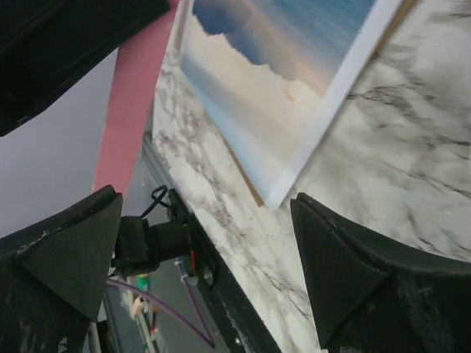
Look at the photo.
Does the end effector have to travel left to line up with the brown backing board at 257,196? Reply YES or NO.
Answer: NO
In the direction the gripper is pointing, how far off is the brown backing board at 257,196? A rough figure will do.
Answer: Measured along the approach axis, the fingertips are short of the brown backing board at 257,196 by 12cm.
